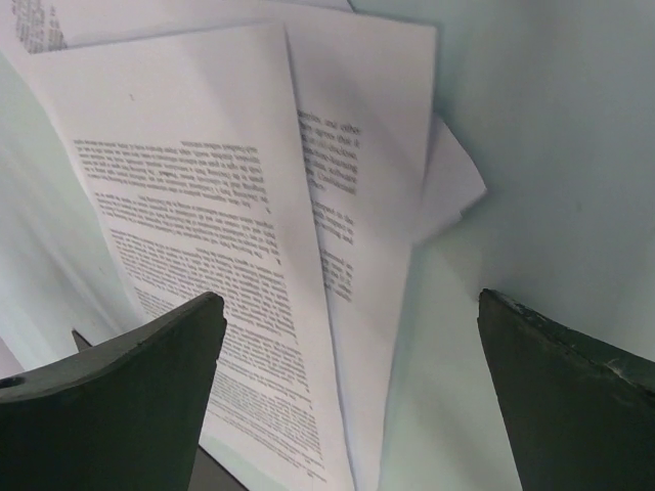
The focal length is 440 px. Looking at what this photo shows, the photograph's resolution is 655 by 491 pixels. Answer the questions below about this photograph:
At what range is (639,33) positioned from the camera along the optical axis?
0.314 feet

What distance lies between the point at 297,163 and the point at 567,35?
0.10 metres

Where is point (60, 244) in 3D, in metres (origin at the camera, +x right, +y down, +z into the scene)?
(-0.240, -0.001, 0.409)

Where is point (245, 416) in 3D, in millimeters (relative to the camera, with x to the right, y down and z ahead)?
(-60, 124, 323)

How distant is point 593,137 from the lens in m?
0.11

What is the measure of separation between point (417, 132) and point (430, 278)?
0.05 metres

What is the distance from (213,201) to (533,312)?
0.17 metres

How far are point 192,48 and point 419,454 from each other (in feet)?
0.70

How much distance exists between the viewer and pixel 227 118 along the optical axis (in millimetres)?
196

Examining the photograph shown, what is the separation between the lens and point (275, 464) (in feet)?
1.08

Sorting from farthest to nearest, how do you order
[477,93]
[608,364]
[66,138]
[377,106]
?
[66,138] → [377,106] → [477,93] → [608,364]

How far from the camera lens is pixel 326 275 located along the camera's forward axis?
198 mm

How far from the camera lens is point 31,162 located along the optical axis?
36.7 centimetres

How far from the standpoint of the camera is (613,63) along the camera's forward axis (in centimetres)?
10.1

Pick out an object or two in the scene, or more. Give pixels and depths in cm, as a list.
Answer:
- overlapped sheets [202,205]: 23.8 cm

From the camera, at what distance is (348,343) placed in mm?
209

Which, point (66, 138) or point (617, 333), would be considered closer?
point (617, 333)

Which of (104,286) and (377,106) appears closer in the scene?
(377,106)
